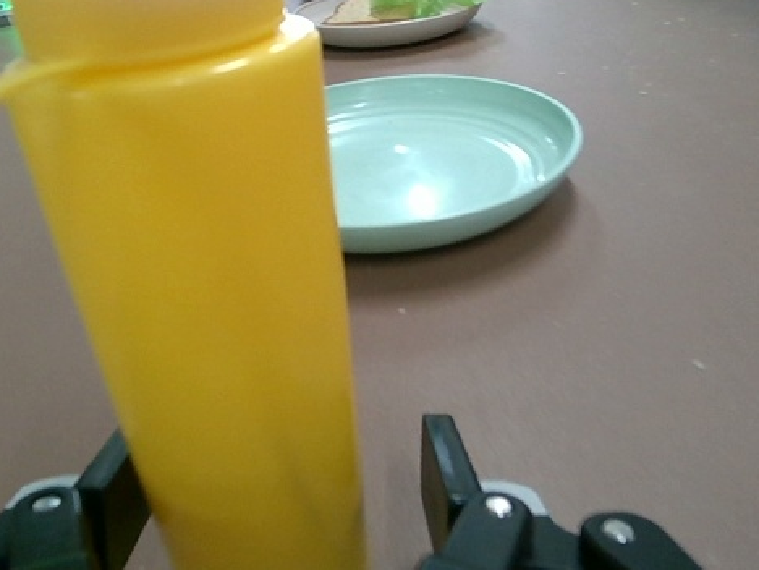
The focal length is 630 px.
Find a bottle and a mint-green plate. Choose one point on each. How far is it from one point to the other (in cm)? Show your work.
Bottle: pixel (175, 143), depth ≈ 8.0 cm
Mint-green plate: pixel (440, 159), depth ≈ 35.1 cm
Offset in the image plane ≈ 8.2 cm
Depth offset = 35.1 - 8.0 = 27.1 cm
Total distance = √(offset in the image plane² + depth offset²) = √(8.2² + 27.1²) = 28.3 cm
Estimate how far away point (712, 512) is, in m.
0.160
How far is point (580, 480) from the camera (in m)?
0.172
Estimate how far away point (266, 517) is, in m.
0.115
